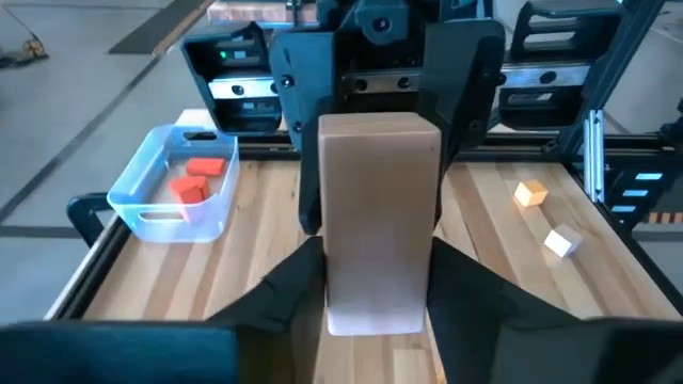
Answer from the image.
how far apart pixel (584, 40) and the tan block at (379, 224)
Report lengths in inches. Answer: 5.2 in
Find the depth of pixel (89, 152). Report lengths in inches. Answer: 83.4 in
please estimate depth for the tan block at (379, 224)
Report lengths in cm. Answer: 8.8 cm
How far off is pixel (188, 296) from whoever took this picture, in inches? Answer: 17.0 in
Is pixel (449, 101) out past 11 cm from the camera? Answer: Yep
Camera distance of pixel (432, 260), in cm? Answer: 9.2 cm
